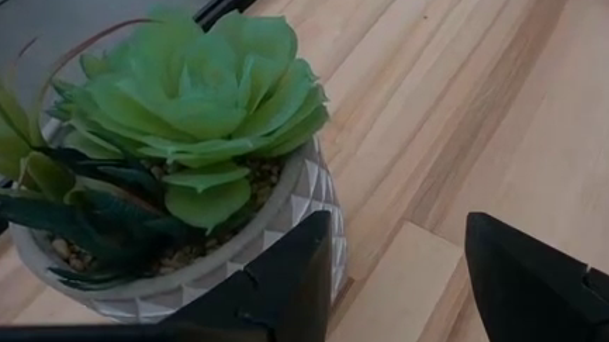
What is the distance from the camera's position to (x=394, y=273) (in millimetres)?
276

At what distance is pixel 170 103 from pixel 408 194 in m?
0.186

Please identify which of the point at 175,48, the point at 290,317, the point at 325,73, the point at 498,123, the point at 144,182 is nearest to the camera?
the point at 290,317

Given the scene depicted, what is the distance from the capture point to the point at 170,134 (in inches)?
6.50

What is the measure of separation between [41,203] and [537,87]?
0.325 meters

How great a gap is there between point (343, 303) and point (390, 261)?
38 millimetres

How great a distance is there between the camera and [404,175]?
31.4 centimetres

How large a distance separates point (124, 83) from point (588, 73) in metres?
0.331

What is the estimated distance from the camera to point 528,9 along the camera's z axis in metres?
0.383

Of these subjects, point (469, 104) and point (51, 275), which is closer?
point (51, 275)

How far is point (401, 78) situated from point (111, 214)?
0.269 m

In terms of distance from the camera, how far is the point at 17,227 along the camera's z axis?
0.611 ft

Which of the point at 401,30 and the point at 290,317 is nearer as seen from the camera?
the point at 290,317

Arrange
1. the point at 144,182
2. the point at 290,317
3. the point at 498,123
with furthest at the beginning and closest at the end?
the point at 498,123 > the point at 144,182 > the point at 290,317

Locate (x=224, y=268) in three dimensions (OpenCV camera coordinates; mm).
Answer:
(-28, 35, 169)

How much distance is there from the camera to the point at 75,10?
2.251 metres

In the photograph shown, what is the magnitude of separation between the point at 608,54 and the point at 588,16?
5.0cm

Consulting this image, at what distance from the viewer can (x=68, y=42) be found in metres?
2.108

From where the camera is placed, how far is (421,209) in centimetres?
29.6

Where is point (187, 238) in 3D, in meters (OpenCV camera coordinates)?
(-0.041, 0.024, 0.171)

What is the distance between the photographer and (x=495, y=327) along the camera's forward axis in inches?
3.41

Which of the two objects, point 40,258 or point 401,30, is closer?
point 40,258

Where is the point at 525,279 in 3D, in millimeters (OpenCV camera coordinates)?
(37, 18, 73)
